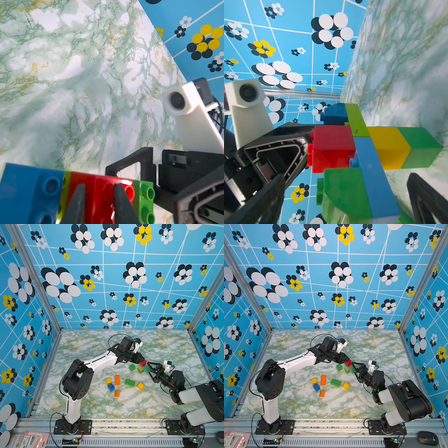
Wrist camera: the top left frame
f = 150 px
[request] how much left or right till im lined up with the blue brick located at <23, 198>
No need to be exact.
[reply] Maybe 4 centimetres left.
